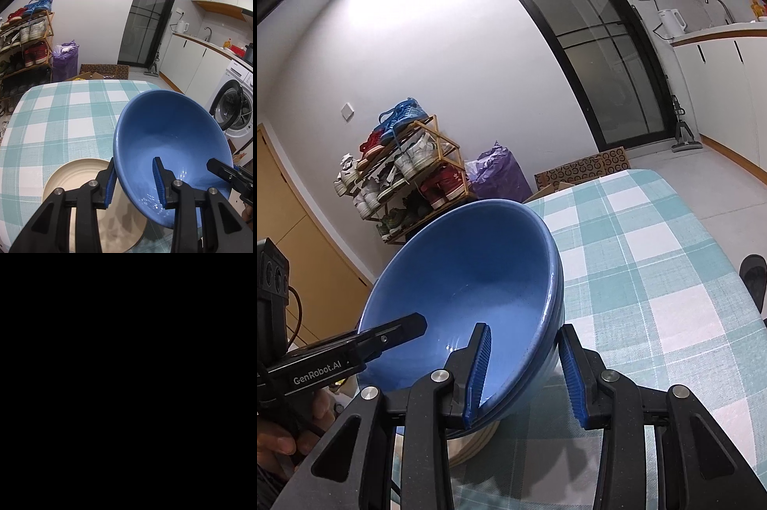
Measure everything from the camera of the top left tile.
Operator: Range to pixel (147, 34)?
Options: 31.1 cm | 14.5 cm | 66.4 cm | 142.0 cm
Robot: 142.0 cm
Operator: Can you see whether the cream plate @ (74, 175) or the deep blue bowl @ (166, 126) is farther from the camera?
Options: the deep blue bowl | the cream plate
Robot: the cream plate
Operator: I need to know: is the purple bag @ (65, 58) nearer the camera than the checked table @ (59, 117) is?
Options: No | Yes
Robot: No
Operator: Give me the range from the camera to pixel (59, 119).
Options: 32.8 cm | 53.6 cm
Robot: 32.8 cm
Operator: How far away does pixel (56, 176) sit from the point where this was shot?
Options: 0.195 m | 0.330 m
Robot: 0.195 m
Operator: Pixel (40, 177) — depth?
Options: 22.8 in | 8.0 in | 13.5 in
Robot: 8.0 in
